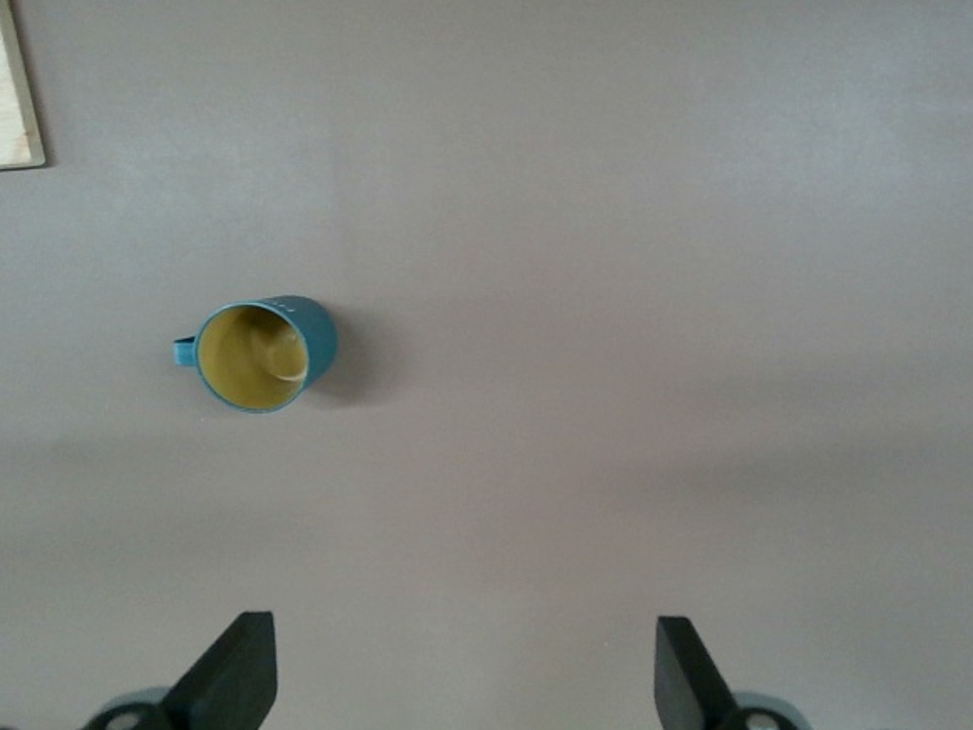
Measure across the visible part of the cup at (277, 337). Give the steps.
Real size: about 11.2 cm
Edges: (209, 389), (321, 305)
Size in pixels = sqrt((321 - 209)^2 + (389 - 305)^2) = 140 px
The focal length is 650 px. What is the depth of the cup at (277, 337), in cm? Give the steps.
Depth = focal length * real size / size in pixels = 650 * 11.2 / 140 = 52.0 cm
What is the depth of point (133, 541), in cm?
59.8
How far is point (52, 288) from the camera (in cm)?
54.4
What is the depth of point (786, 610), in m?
0.63
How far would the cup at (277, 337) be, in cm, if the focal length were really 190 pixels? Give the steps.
Depth = focal length * real size / size in pixels = 190 * 11.2 / 140 = 15.2 cm
